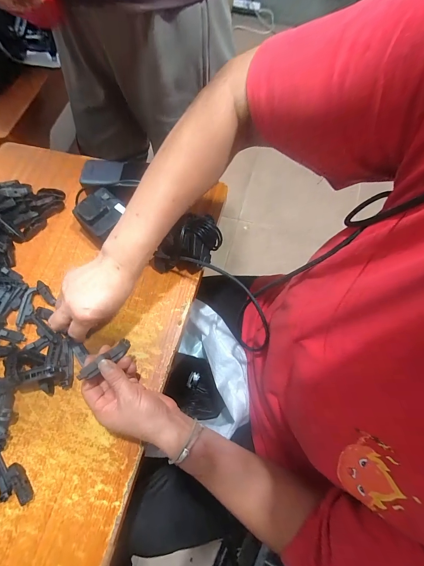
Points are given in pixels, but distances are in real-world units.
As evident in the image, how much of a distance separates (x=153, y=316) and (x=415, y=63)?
0.353 meters

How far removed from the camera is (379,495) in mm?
184

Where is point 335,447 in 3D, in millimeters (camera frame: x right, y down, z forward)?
(113, 157, 230)

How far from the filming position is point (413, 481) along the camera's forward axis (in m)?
0.174

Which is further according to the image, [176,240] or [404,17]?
[176,240]

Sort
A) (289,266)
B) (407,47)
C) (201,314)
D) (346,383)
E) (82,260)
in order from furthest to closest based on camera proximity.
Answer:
(289,266), (201,314), (82,260), (346,383), (407,47)

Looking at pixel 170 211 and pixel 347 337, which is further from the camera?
pixel 170 211

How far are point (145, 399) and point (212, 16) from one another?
554 millimetres

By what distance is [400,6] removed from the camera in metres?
0.217

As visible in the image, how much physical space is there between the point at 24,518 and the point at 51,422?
0.119 m

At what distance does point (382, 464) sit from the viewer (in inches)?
7.61

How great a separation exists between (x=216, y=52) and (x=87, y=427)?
62.4 centimetres

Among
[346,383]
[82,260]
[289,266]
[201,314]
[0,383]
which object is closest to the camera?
[346,383]

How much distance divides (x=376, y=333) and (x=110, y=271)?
288 mm

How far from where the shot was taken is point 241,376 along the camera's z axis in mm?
437

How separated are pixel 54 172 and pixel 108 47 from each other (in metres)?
0.228

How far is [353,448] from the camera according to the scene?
0.712ft

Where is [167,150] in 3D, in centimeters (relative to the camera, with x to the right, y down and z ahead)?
(-5.4, -13.8, 31.1)

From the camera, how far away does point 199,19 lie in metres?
0.447

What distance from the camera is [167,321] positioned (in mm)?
398

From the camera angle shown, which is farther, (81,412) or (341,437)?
(81,412)

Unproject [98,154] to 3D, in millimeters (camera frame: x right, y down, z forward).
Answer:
(-283, -296, 659)

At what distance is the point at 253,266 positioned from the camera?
1.188 m
